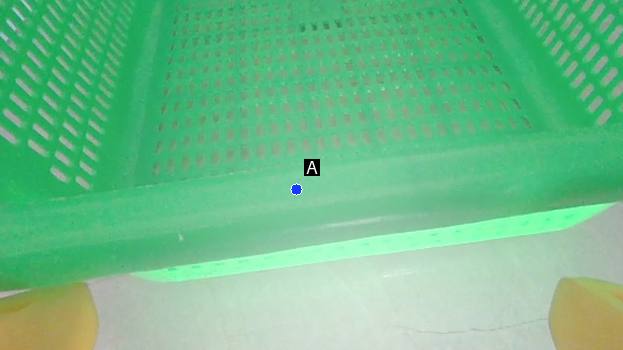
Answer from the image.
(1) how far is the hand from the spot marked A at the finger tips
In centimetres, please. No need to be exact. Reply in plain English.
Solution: From the fingertips, the distance to the spot marked A comes to 3 cm.
